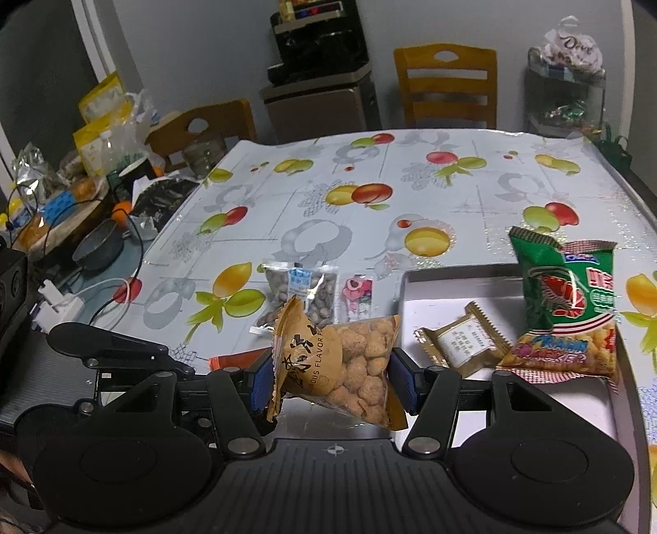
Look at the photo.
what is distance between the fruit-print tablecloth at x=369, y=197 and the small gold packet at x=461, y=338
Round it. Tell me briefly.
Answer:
Roughly 0.28 m.
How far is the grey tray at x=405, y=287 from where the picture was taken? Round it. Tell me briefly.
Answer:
0.28 m.
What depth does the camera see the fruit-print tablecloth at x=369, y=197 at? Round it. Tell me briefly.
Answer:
0.44 m, roughly.
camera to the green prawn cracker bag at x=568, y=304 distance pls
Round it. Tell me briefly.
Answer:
Close to 0.17 m.
